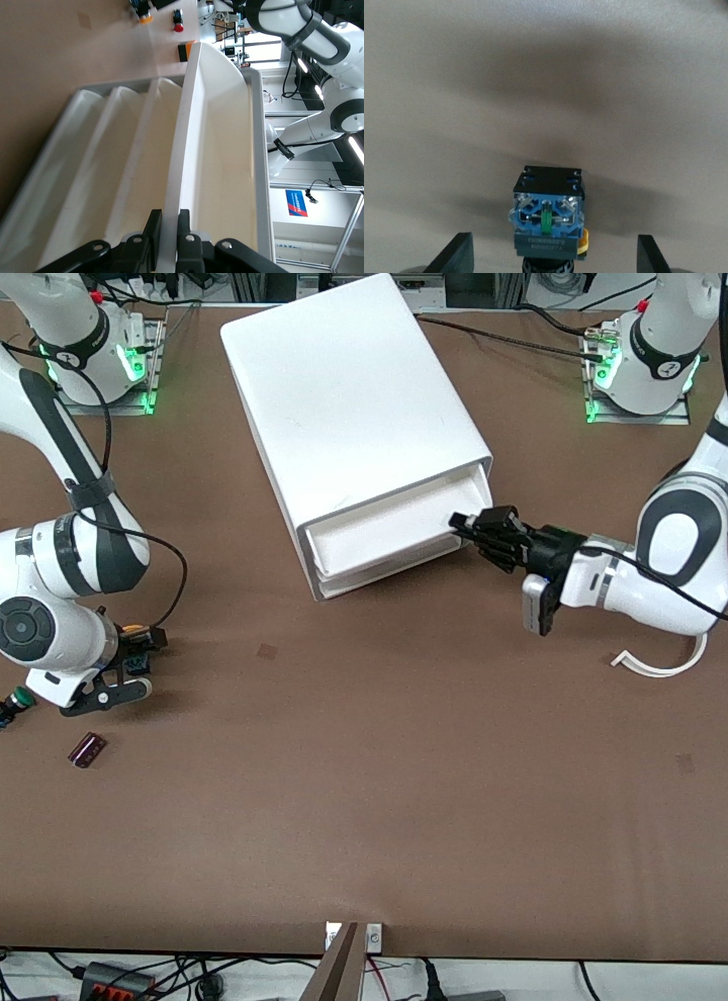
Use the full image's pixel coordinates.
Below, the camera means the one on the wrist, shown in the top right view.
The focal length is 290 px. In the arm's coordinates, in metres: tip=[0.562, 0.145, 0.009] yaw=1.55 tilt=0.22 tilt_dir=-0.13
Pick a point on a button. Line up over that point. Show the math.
Button: pixel (549, 233)
Where the gripper would land: (558, 242)
Offset right in the picture: about -0.003 m
Offset up in the picture: about 0.017 m
Picture right, in the arm's axes = (cos(yaw), sin(yaw)) = (cos(1.55), sin(1.55)) = (0.021, 1.000)
Picture up, in the arm's axes = (-sin(yaw), cos(yaw)) = (-1.000, 0.021)
Move = offset right * picture right + offset up * picture up = -0.003 * (0.021, 1.000) + 0.017 * (-1.000, 0.021) = (-0.017, -0.003) m
Goal = tip + move = (0.562, 0.145) + (-0.017, -0.003) = (0.545, 0.142) m
Distance to move = sqrt((-0.017)^2 + (-0.003)^2) = 0.017 m
Lined up already (within 0.02 m)? 0.017 < 0.02, so yes
